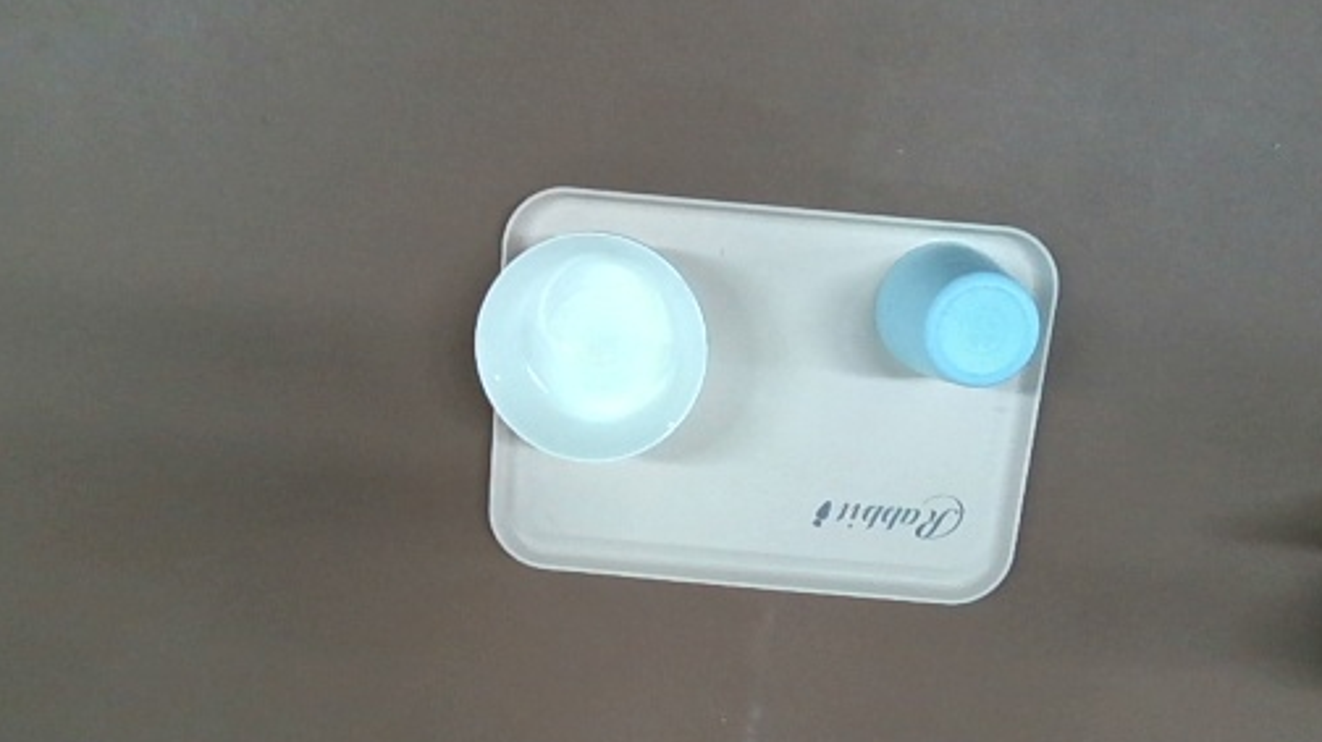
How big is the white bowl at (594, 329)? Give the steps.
Actual size ≈ 12.0 cm
Edge pixels: (476, 347), (706, 347)
Size in the image = 706 − 476 = 230 px
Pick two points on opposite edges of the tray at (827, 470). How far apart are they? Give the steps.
Actual size ≈ 22.1 cm
Edge pixels: (752, 584), (785, 208)
Size in the image = √((785 − 752)² + (584 − 208)²) = 377 px
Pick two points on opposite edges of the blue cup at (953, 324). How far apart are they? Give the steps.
Actual size ≈ 6.0 cm
Edge pixels: (919, 370), (996, 267)
Size in the image = √((996 − 919)² + (370 − 267)²) = 129 px
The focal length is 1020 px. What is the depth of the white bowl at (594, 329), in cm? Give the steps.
Distance from the camera = focal length × actual size / size in the image = 1020 × 12.0 / 230 = 53.2 cm
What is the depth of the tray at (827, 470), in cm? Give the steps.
Distance from the camera = focal length × actual size / size in the image = 1020 × 22.1 / 377 = 59.8 cm
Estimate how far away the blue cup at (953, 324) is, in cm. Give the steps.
Distance from the camera = focal length × actual size / size in the image = 1020 × 6.0 / 129 = 47.4 cm
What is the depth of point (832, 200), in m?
0.56
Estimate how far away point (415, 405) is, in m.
0.59
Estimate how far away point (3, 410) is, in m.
0.60
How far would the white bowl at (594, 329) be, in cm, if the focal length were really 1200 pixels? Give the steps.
Distance from the camera = focal length × actual size / size in the image = 1200 × 12.0 / 230 = 62.6 cm
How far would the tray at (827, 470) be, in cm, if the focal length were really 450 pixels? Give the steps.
Distance from the camera = focal length × actual size / size in the image = 450 × 22.1 / 377 = 26.4 cm
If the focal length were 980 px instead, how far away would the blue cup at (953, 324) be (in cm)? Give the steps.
Distance from the camera = focal length × actual size / size in the image = 980 × 6.0 / 129 = 45.6 cm
